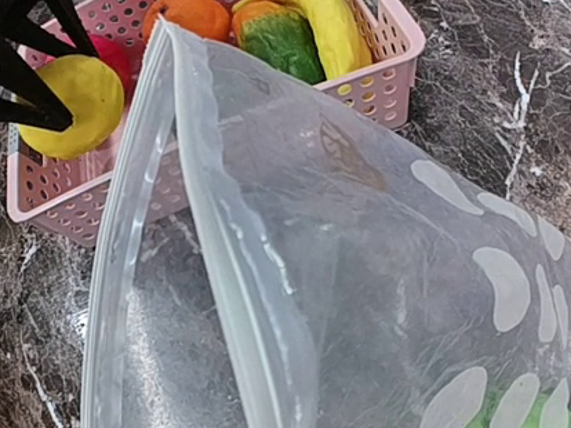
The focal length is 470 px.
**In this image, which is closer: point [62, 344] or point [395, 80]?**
Point [395, 80]

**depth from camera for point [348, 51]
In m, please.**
0.306 meters

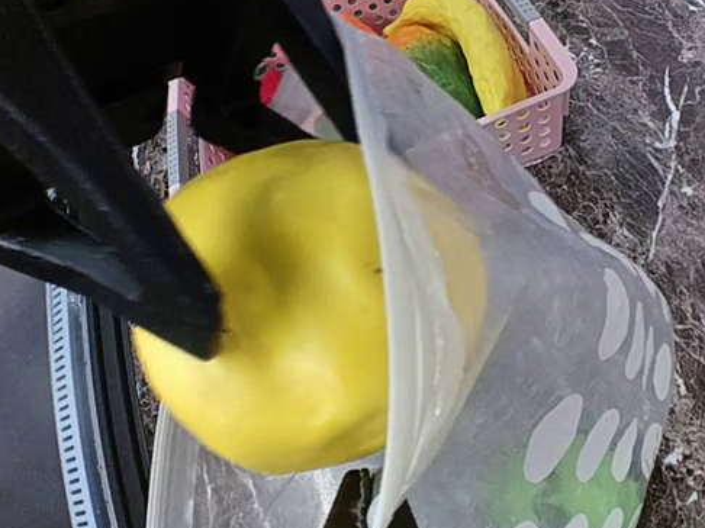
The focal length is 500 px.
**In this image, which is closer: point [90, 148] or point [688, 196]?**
Point [90, 148]

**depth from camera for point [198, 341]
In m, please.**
0.078 meters

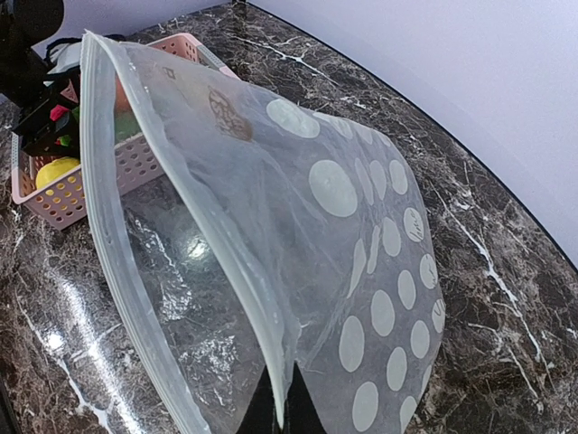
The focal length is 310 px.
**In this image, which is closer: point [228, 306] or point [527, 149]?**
Point [228, 306]

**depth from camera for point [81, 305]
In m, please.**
0.277 meters

